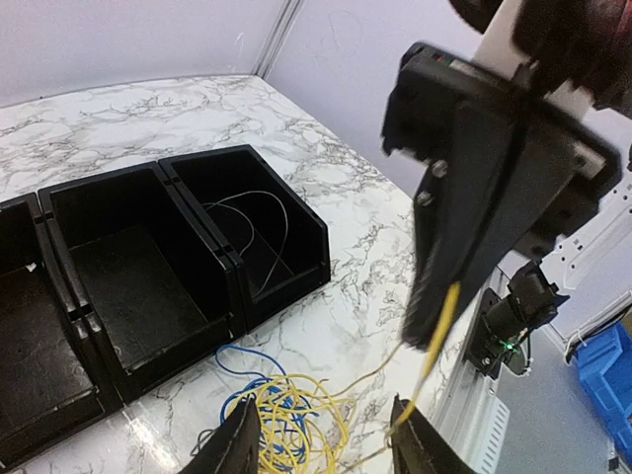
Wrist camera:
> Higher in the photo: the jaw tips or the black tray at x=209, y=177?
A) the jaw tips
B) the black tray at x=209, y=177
B
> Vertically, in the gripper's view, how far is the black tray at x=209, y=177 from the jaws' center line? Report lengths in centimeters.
0.7 cm up.
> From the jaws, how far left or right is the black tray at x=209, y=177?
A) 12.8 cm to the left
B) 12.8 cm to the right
A
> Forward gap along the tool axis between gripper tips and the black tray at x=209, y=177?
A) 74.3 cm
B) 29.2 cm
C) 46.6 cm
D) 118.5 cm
B
